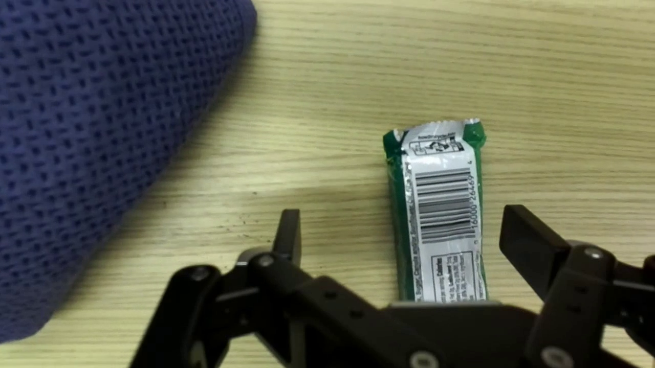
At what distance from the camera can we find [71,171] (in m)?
0.117

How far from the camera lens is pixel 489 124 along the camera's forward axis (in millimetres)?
192

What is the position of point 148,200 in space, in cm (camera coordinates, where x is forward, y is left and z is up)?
(17.9, 8.8, -1.0)

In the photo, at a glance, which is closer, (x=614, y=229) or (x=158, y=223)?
(x=158, y=223)

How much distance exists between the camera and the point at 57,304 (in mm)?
160

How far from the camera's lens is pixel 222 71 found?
152 millimetres

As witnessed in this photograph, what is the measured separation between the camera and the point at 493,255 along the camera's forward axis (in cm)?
19.8

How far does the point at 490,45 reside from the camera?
0.618ft

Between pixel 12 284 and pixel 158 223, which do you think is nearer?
pixel 12 284

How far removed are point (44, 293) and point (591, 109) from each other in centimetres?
26.3

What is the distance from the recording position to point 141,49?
12.3 cm

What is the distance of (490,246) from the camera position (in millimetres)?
197

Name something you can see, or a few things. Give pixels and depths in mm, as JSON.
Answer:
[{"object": "bar", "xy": [446, 214], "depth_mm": 166}, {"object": "bench", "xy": [332, 76], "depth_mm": 182}, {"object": "cloth", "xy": [92, 127], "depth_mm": 116}]

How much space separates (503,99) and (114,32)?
17.3 centimetres

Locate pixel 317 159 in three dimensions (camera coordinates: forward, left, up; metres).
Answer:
(0.185, 0.007, 0.010)

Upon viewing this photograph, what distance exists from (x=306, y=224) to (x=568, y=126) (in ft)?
0.479

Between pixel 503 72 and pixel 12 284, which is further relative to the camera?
pixel 503 72

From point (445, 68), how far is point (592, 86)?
0.080 meters
